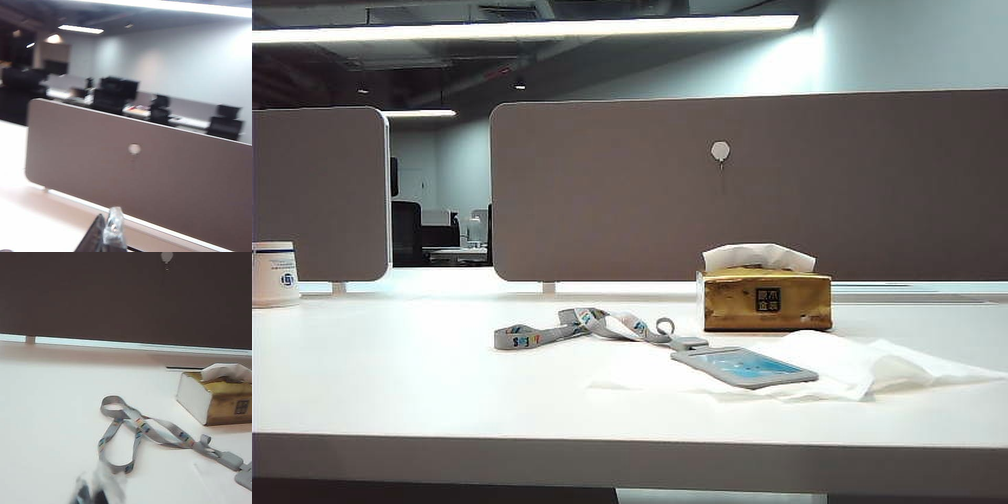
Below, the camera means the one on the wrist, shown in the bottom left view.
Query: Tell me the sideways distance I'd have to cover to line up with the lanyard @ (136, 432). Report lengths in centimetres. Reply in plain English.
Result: The off-center distance of the lanyard @ (136, 432) from the gripper centerline is 2.9 centimetres right.
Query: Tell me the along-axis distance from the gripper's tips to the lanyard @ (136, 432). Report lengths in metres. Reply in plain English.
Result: Along where the gripper points, the separation between its tips and the lanyard @ (136, 432) is 0.305 metres.
